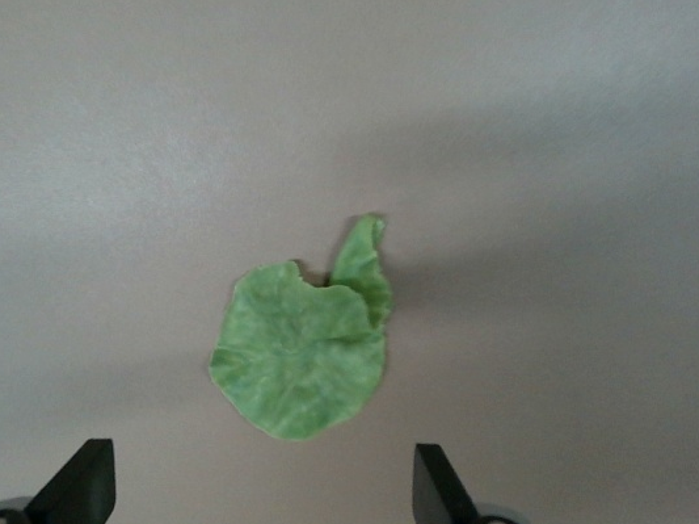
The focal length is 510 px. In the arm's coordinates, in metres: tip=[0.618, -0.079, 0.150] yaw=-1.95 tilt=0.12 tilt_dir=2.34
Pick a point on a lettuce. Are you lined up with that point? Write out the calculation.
Lettuce: at (300, 356)
Where the gripper would land: (291, 332)
Error right in the image ≈ 0.005 m
Error up in the image ≈ -0.018 m
Image right, in the arm's axes = (cos(yaw), sin(yaw)) = (cos(-1.95), sin(-1.95)) = (-0.370, -0.929)
Image up, in the arm's axes = (-sin(yaw), cos(yaw)) = (0.929, -0.370)
Move = error right × image right + error up × image up = 0.005 × (-0.370, -0.929) + (-0.018) × (0.929, -0.370) = (-0.019, 0.002) m
New position = tip + move = (0.618, -0.079) + (-0.019, 0.002) = (0.599, -0.077) m
Distance to move = √((-0.019)² + 0.002²) = 0.019 m
Lined up (within 0.02 m)? 0.019 < 0.02, so yes
